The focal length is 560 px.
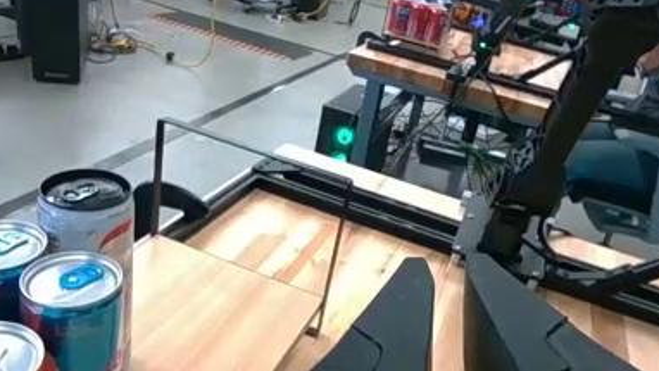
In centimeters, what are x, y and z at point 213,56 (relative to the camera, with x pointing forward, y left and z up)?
(451.0, 90.4, 101.8)

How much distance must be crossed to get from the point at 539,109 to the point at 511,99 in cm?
8.9

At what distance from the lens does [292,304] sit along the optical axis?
55.6cm

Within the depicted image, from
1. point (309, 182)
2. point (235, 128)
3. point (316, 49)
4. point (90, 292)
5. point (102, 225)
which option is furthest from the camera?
point (316, 49)

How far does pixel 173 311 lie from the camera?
0.519 m

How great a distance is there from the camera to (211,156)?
2.895 meters

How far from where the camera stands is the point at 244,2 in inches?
230.33

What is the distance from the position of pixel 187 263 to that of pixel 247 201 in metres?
0.243

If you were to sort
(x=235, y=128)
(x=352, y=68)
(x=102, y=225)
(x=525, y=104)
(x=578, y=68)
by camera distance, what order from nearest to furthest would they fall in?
(x=102, y=225) < (x=578, y=68) < (x=525, y=104) < (x=352, y=68) < (x=235, y=128)

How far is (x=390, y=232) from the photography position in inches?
31.57

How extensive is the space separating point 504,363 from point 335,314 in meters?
0.569

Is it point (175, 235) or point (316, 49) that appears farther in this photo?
point (316, 49)

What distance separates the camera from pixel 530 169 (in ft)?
2.175

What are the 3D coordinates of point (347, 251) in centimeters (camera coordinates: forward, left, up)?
(74.7, -2.6, -8.7)

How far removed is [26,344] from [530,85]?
171.2 cm

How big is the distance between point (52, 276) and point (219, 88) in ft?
12.027

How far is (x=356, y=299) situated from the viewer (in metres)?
0.655

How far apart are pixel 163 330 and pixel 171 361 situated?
39 mm

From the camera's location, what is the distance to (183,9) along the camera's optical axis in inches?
212.88

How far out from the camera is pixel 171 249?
1.981 feet

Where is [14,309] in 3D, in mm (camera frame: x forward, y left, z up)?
(325, 173, -69)

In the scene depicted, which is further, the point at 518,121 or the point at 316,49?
the point at 316,49

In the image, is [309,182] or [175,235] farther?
[309,182]
